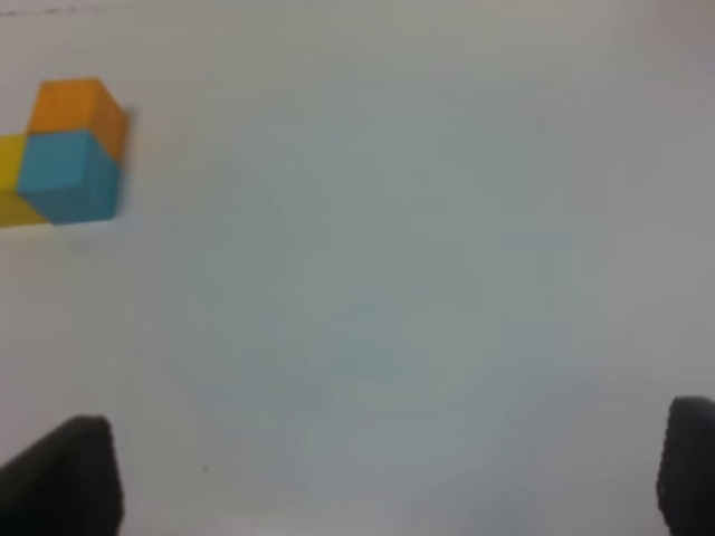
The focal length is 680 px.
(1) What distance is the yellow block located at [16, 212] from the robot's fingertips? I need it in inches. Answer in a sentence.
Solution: The distance from the fingertips to the yellow block located at [16, 212] is 13.6in.
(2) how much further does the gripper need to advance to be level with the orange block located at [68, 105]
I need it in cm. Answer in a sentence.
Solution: The fingertips would draw even with the orange block located at [68, 105] after a forward move of 31.7cm.
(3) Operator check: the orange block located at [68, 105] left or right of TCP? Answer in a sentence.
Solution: Relative to my fingers, the orange block located at [68, 105] is on my left.
